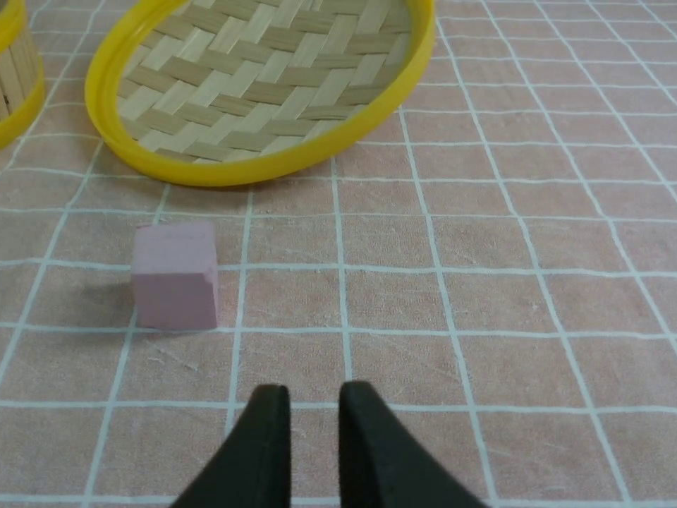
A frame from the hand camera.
Question: Does the pink cube at 174,258 surpass 7 centimeters in width? Write 1 for yes and 0 for no.
Answer: 0

Question: Say which is more distant from the camera: the pink cube at 174,258 or the basket at 240,87.
Answer: The basket.

